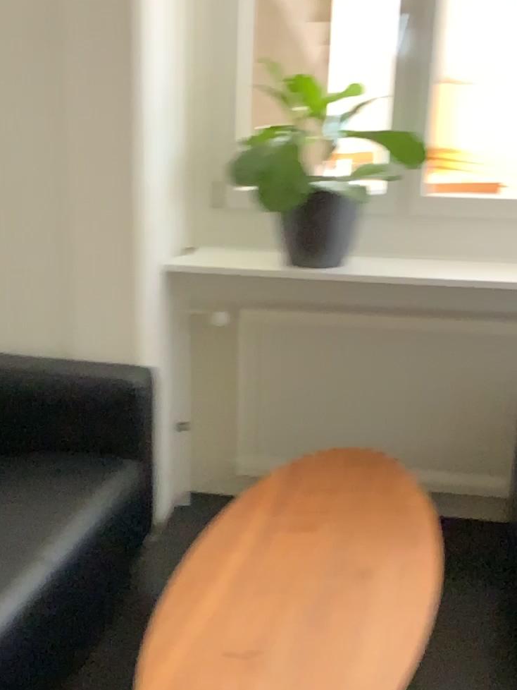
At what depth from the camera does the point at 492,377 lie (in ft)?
12.1

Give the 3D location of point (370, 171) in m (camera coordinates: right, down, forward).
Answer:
(0.35, -0.54, 3.59)

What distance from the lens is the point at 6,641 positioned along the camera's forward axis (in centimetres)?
230

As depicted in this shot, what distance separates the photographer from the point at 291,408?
12.7 feet

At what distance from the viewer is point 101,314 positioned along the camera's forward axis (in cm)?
354

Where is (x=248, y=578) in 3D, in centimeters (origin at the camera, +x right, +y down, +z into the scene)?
(-2, 53, 256)

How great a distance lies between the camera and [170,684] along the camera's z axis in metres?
2.12

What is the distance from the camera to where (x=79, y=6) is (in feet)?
10.9

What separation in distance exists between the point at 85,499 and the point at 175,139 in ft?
4.12

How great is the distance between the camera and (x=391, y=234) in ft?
12.2

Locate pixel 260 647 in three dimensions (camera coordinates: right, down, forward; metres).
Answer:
(0.00, 0.61, 2.26)

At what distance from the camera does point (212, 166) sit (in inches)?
152

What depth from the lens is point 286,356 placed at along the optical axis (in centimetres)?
383
